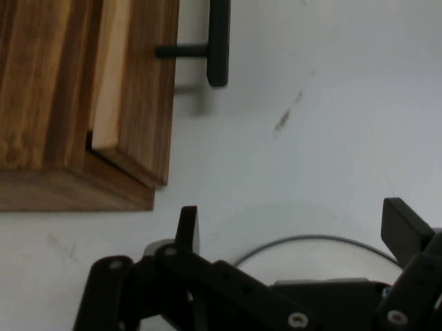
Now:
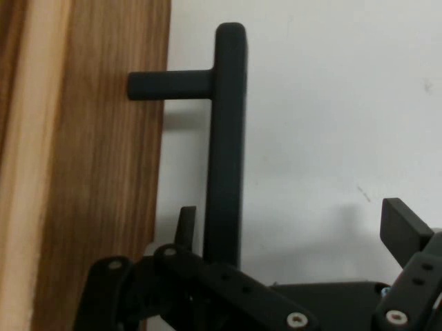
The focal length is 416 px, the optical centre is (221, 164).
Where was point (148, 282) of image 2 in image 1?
moved
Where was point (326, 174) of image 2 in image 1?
out of view
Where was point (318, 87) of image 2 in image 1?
out of view
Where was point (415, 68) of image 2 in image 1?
out of view
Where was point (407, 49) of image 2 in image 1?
out of view
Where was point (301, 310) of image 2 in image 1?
on the gripper
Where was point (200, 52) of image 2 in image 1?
out of view
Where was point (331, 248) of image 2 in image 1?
[281, 30]
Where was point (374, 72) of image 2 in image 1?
out of view
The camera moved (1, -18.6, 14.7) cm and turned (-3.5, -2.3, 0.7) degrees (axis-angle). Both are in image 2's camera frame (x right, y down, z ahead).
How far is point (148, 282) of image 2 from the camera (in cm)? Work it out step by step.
Match in image 1: it moved, so can't triangulate
Estimated depth ≈ 13.1 cm
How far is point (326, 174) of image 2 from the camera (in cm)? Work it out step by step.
Match in image 1: out of view, so can't triangulate
Estimated depth ≈ 22.4 cm
